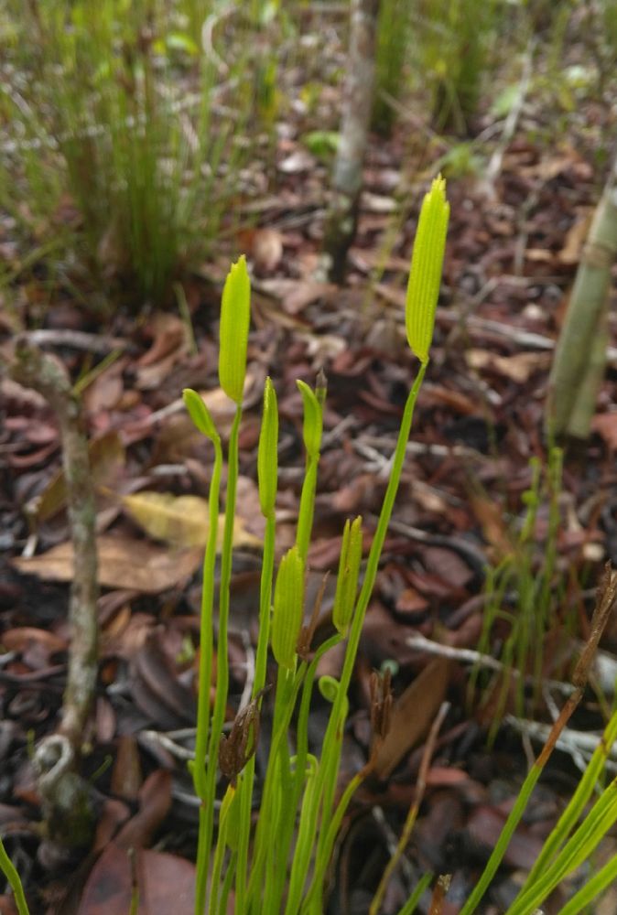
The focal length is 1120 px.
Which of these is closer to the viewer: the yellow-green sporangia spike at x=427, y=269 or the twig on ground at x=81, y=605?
the yellow-green sporangia spike
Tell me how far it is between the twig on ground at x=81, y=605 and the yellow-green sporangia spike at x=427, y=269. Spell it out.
seven inches
